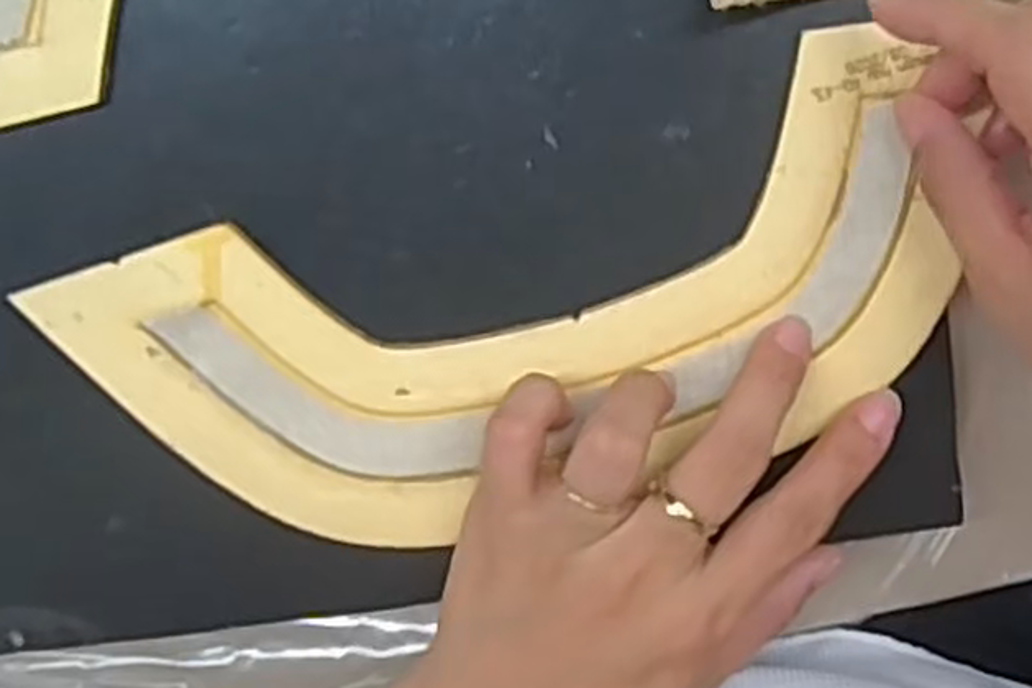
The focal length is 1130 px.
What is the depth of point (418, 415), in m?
0.32
